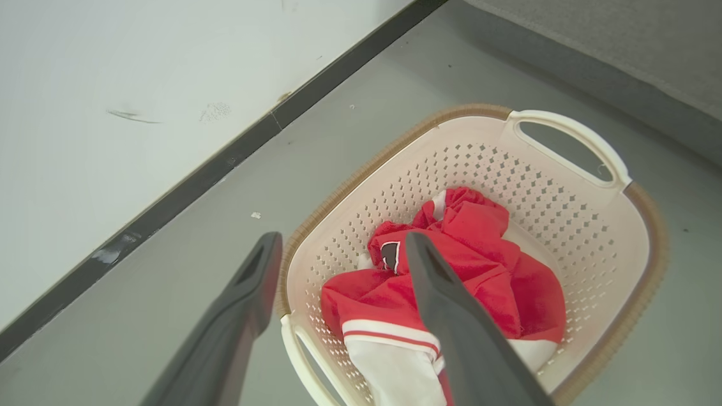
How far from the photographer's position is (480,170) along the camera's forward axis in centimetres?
35.9

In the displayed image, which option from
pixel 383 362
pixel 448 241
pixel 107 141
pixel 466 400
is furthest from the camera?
pixel 107 141

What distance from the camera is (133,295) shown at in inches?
17.54

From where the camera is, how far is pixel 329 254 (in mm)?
321

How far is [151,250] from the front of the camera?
0.474m

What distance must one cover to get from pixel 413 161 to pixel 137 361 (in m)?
0.446

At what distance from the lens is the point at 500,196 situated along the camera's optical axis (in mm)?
366

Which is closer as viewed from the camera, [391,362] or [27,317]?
[391,362]

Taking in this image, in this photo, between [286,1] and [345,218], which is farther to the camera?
[286,1]

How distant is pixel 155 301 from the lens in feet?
1.426

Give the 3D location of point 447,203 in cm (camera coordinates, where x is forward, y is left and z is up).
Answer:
(37.8, -10.3, -0.1)

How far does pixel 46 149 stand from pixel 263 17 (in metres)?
0.300

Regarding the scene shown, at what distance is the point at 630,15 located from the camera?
283mm

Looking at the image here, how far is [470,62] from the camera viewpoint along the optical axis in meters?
0.521

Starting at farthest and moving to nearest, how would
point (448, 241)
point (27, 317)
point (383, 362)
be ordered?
point (27, 317) → point (448, 241) → point (383, 362)

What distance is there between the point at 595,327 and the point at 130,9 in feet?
1.659

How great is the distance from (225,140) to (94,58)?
19.5 centimetres

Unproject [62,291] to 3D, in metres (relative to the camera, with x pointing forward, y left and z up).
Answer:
(0.443, 0.460, -0.137)

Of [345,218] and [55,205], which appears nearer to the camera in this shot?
[345,218]

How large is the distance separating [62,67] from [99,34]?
0.165 feet

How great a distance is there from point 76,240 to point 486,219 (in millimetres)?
539

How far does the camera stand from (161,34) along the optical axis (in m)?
0.328

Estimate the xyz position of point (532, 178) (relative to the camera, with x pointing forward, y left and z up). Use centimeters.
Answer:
(31.6, -17.2, 2.5)
